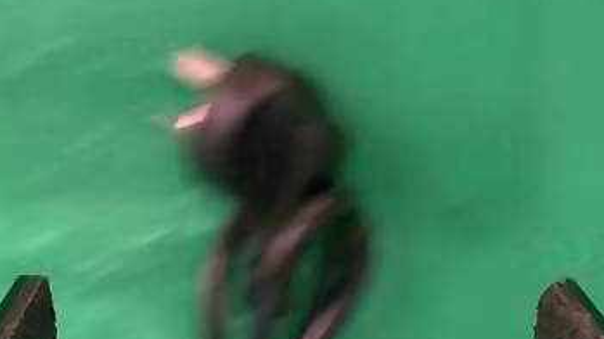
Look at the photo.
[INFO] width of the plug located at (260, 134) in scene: 4 centimeters
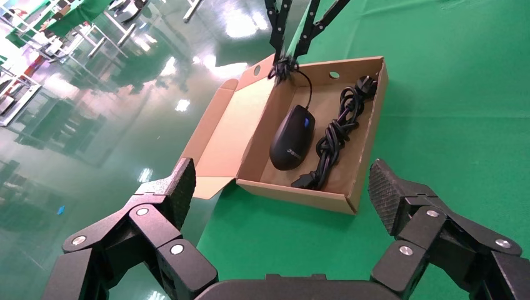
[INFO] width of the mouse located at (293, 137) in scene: 6 centimeters
